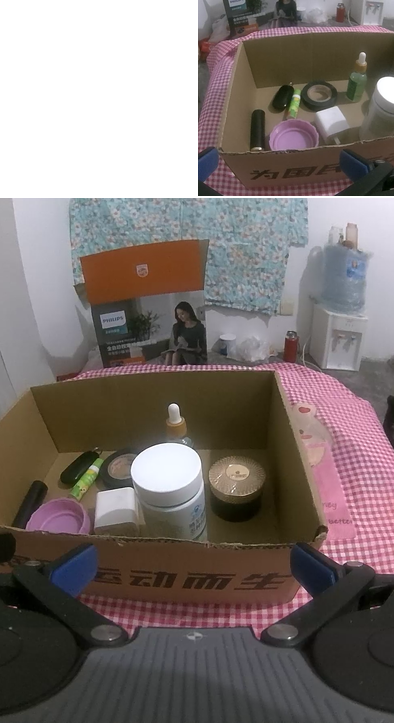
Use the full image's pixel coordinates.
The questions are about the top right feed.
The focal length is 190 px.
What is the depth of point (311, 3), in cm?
156.4
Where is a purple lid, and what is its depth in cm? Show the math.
Location: (294, 136)
Opposite edges: (269, 135), (318, 133)
Size in the image = √((318 − 269)² + (135 − 133)²) = 49 px
Actual size ≈ 7.1 cm
Depth = focal length × actual size ÷ size in the image = 190 × 7.1 ÷ 49 = 27.5 cm
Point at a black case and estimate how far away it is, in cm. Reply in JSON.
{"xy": [283, 96], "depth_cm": 33.7}
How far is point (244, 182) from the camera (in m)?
0.220
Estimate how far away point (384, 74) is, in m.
0.358
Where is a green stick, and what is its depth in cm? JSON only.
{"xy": [294, 103], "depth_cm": 32.3}
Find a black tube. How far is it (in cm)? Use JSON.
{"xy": [257, 129], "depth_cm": 29.0}
